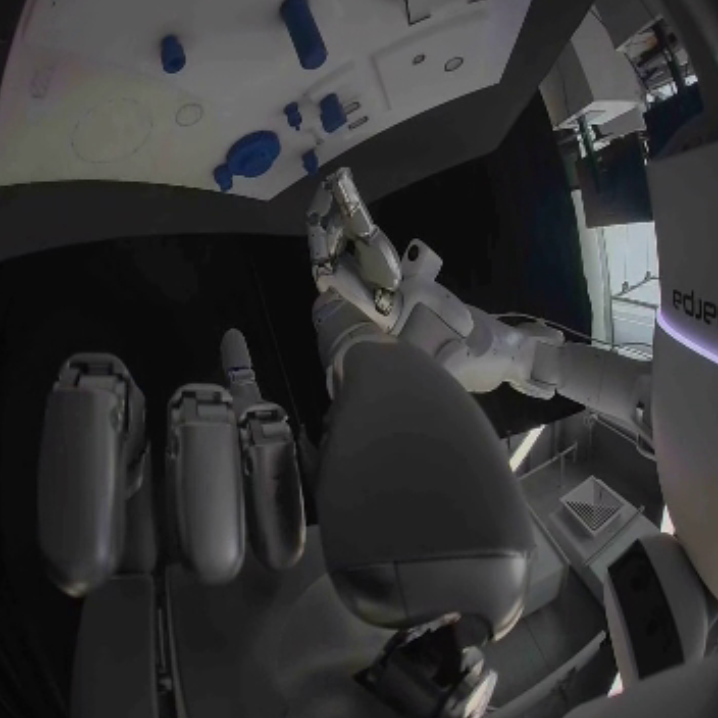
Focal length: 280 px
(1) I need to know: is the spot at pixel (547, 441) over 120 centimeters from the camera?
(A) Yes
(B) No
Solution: A
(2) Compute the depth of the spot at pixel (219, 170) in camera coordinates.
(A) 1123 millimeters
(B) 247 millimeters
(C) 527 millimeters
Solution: B
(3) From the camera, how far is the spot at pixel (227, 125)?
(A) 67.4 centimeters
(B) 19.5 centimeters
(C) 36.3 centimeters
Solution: B
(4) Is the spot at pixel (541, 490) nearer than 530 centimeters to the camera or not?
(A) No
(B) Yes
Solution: B
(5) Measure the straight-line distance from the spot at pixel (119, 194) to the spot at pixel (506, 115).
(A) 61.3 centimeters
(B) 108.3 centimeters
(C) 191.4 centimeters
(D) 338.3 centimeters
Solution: A
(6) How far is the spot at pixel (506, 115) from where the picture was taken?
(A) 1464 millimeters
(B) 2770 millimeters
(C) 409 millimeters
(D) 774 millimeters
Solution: C
